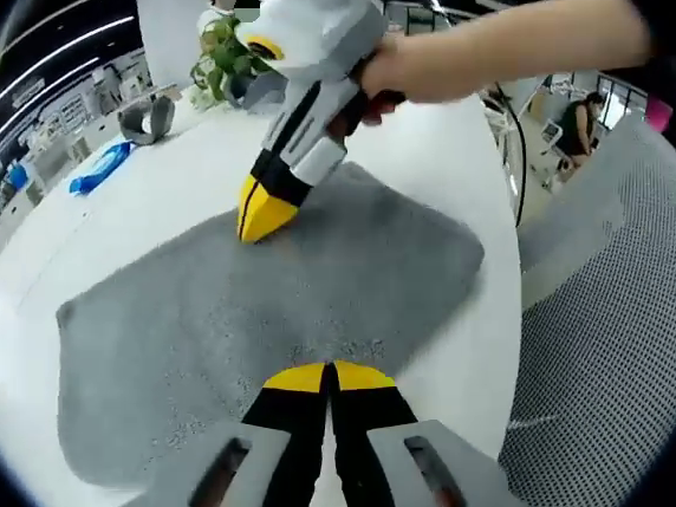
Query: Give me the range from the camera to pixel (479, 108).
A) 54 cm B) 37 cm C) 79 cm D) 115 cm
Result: A) 54 cm
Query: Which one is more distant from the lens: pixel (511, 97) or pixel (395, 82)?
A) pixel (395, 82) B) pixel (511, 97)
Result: B) pixel (511, 97)
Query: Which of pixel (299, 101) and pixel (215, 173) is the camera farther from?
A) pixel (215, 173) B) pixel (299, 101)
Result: A) pixel (215, 173)
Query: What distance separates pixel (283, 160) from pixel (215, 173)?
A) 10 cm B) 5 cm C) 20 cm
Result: C) 20 cm
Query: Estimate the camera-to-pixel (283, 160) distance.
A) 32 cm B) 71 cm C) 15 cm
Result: C) 15 cm
